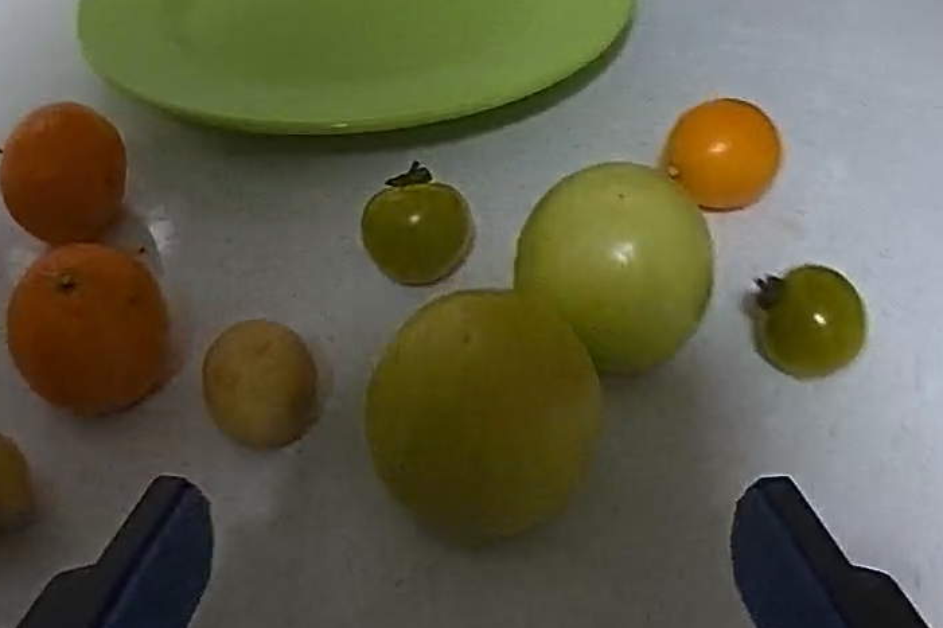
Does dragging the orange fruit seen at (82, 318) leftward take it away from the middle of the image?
yes
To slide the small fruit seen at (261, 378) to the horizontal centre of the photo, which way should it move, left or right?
right
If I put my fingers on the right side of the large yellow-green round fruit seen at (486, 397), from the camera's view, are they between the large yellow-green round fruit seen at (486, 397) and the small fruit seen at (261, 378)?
no
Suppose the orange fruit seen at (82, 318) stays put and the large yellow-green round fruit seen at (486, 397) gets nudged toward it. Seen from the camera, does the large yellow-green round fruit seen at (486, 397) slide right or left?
left
